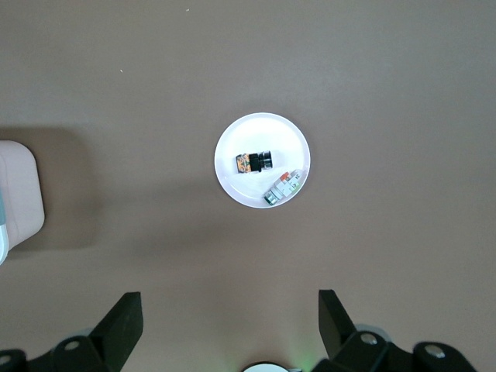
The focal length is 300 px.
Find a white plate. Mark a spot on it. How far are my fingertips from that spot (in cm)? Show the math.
Where the fingertips would meet: pixel (229, 296), depth ≈ 16.4 cm
White plate: pixel (259, 132), depth ≈ 58.1 cm
Ahead = object depth - fingertip depth = 58.1 - 16.4 = 41.7 cm
Right of the fingertips ≈ 2.9 cm
Down from the fingertips ≈ -16.6 cm
Distance = √(ahead² + right² + down²) = √(41.7² + 2.9² + (-16.6)²) = 45.0 cm
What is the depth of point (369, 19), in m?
0.54
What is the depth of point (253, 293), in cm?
65.0
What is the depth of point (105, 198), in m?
0.61
